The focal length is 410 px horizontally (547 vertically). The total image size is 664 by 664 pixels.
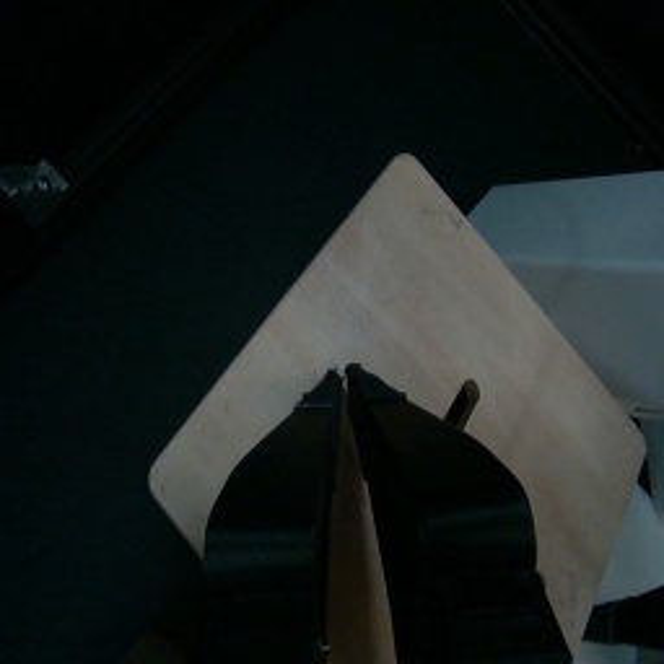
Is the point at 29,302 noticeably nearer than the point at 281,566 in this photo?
No

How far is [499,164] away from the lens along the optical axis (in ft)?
1.071

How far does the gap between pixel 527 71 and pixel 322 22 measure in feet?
0.588

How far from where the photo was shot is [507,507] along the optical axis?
7.2cm

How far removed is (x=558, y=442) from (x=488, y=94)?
0.844ft

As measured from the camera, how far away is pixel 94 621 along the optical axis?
22.2 centimetres

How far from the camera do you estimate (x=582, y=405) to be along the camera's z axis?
162 millimetres

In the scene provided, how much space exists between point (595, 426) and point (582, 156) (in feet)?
0.842

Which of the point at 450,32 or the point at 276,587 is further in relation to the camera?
the point at 450,32

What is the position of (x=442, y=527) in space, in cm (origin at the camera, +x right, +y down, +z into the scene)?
(1.9, 2.5, 7.1)

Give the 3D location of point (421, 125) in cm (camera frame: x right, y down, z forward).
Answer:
(6.9, -12.4, 31.8)

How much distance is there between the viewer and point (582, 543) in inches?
5.98

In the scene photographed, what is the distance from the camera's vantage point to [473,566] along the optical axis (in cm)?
7.1

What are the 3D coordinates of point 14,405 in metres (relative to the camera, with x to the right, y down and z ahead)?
(-0.184, 0.030, 0.232)

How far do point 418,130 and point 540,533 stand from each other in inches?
9.58

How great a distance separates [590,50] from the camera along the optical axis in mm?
366

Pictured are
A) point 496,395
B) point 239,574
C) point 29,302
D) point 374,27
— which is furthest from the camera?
point 374,27

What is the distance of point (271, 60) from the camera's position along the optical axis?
306 mm

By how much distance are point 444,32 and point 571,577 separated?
31.9cm

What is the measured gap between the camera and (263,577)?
6.9cm

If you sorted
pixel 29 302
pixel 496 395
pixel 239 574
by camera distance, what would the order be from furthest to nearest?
pixel 29 302
pixel 496 395
pixel 239 574

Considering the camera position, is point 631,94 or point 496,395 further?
point 631,94
